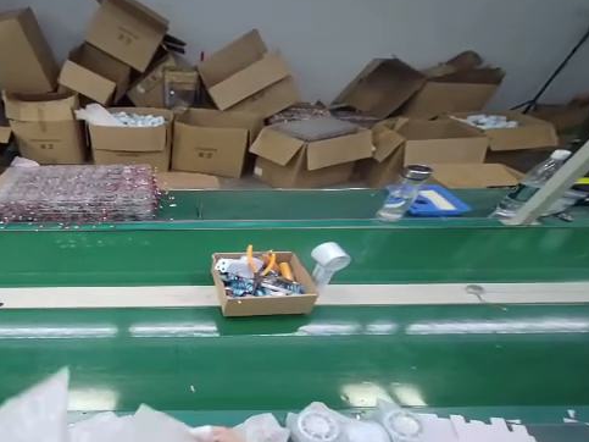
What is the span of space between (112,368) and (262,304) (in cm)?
34.3

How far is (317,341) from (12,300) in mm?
664

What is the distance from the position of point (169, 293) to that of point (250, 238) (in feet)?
1.489

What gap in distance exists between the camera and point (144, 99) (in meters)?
3.341

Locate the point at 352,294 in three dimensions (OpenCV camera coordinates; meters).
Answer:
(0.138, 0.236, 0.985)

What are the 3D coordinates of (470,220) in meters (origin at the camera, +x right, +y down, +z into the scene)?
(0.517, 0.026, 1.468)

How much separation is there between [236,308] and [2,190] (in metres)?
0.828

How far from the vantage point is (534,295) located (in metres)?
1.116

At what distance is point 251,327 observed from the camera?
829mm

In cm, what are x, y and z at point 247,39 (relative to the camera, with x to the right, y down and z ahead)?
(-40.2, -165.3, 333.4)

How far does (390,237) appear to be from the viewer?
1431 millimetres

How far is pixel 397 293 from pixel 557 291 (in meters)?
0.394

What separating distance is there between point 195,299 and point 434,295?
0.579m

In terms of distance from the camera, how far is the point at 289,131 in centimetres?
315.6

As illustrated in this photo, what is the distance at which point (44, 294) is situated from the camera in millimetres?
704

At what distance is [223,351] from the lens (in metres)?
0.698

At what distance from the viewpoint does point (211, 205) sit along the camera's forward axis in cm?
122.3

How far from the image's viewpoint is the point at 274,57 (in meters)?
3.463
